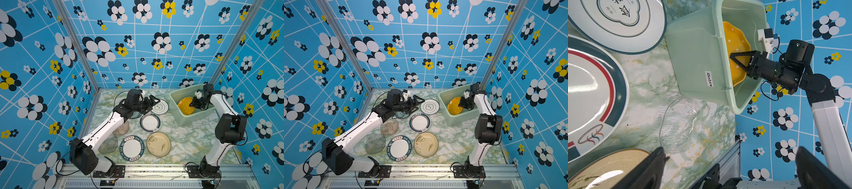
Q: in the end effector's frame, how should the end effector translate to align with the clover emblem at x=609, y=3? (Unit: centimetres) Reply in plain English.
Roughly 22.7 cm left and 8.4 cm up.
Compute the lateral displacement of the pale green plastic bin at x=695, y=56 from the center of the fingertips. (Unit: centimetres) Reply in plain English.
7.7 cm left, more or less.
